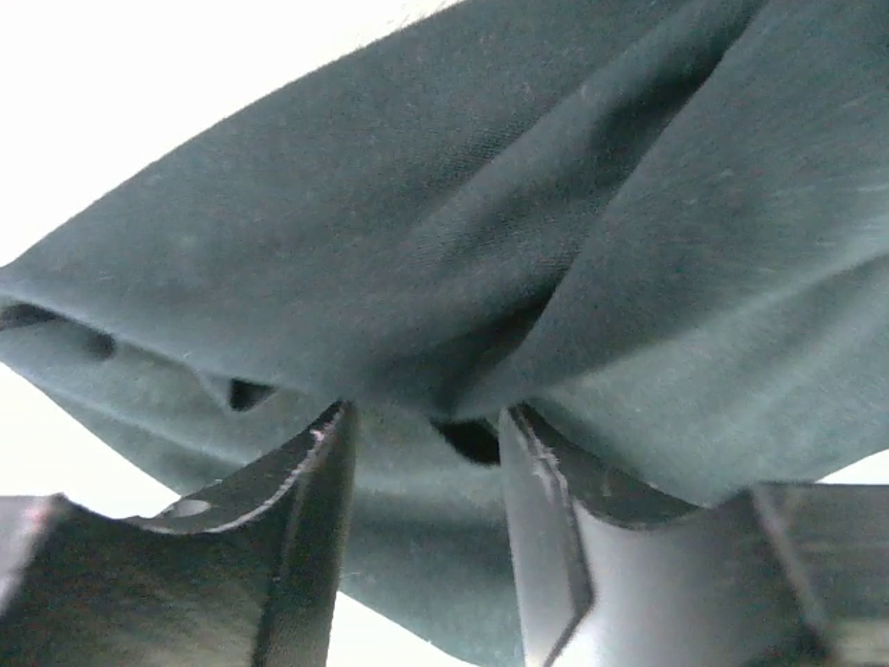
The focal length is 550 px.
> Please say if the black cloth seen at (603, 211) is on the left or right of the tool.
right
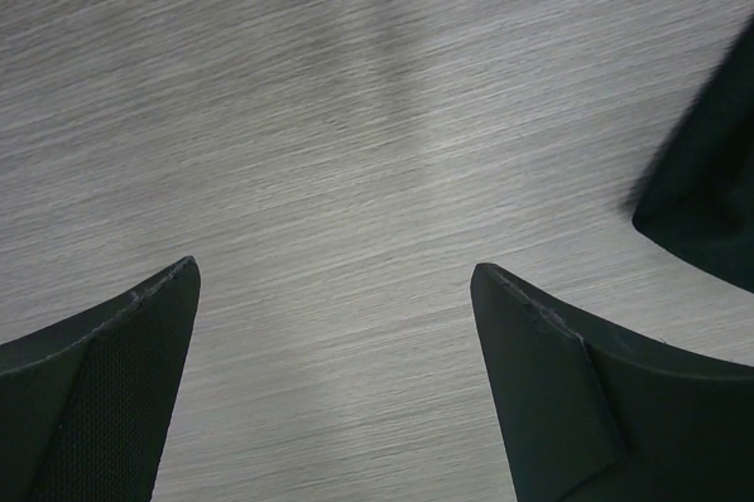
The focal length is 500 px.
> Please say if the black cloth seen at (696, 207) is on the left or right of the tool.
right
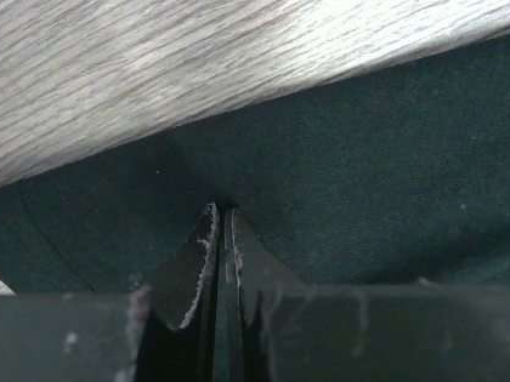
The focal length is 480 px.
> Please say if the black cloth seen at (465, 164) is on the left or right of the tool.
right
